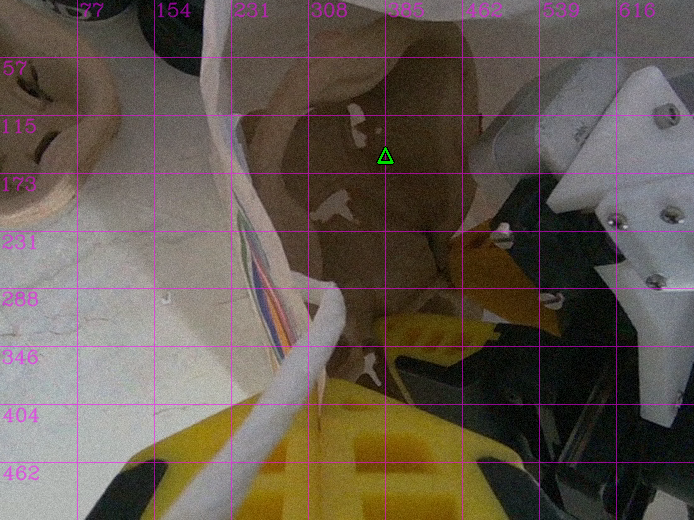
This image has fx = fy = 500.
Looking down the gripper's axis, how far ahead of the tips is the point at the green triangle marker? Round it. 13 centimeters
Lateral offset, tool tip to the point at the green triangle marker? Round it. right: 3 centimeters
